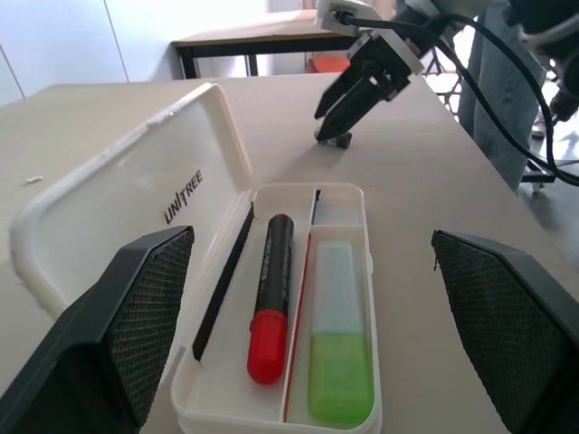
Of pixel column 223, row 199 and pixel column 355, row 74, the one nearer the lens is pixel column 223, row 199.
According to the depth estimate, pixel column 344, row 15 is 293 millimetres from the camera.
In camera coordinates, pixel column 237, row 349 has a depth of 173 millimetres.
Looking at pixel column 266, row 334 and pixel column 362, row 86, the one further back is pixel column 362, row 86.
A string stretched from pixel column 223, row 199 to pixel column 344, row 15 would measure 186 millimetres.
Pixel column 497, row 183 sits 289 millimetres from the camera.
